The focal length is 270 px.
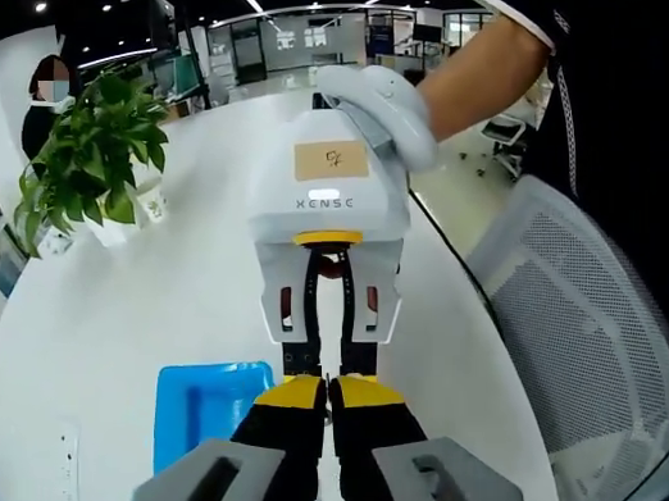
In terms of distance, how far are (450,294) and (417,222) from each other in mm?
148

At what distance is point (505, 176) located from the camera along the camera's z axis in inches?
79.69

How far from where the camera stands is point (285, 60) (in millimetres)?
4647

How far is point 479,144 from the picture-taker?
2524 mm

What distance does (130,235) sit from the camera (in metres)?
0.46

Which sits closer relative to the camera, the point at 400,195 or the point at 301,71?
the point at 400,195

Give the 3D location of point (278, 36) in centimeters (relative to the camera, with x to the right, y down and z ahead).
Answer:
(-110.9, -442.2, 422.0)

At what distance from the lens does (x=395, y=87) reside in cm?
8.5

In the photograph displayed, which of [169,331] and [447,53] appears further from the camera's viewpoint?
[447,53]

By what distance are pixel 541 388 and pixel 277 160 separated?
0.36 meters

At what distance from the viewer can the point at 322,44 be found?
4.43 meters

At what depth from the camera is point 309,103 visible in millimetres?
1109

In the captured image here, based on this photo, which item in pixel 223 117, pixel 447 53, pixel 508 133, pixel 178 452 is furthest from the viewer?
pixel 447 53

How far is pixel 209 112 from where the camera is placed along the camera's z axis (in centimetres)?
127.7

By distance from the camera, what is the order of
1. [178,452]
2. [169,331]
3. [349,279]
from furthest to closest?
[169,331] > [178,452] > [349,279]

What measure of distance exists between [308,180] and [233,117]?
48.26 inches

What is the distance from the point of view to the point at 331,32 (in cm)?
424.3

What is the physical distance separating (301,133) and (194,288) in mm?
342

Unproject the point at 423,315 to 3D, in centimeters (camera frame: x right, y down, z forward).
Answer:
(10.7, 7.8, 30.7)

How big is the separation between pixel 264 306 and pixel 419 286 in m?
0.24

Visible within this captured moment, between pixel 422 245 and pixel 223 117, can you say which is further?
pixel 223 117

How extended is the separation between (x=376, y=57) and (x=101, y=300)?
5779 mm

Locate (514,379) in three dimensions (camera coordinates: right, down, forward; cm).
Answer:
(20.5, 14.4, 23.1)
